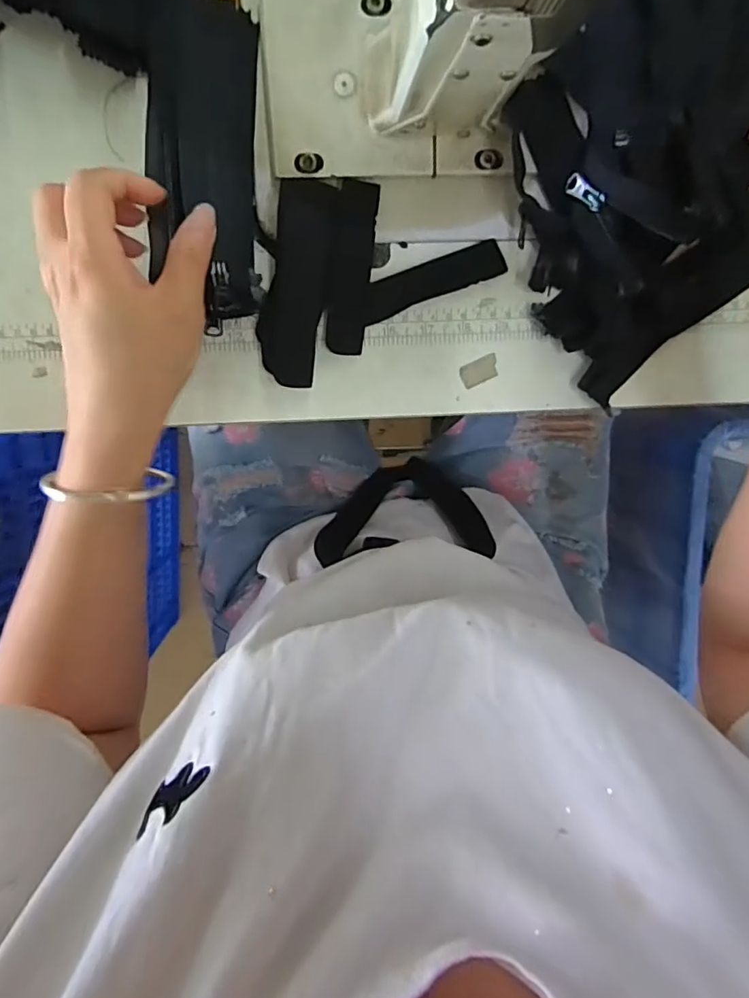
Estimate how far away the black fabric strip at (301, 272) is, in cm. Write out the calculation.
Opposite edges: (313, 179), (278, 385)
True size ≈ 13.4 cm
Apparent size = √((313 - 278)² + (385 - 179)²) = 209 px
Focal length ≈ 540 px
Distance = focal length × true size / apparent size = 540 × 13.4 / 209 = 34.6 cm
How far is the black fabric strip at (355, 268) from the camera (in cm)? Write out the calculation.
Opposite edges: (359, 181), (341, 355)
True size ≈ 11.4 cm
Apparent size = √((359 - 341)² + (355 - 181)²) = 175 px
Distance = focal length × true size / apparent size = 540 × 11.4 / 175 = 35.2 cm
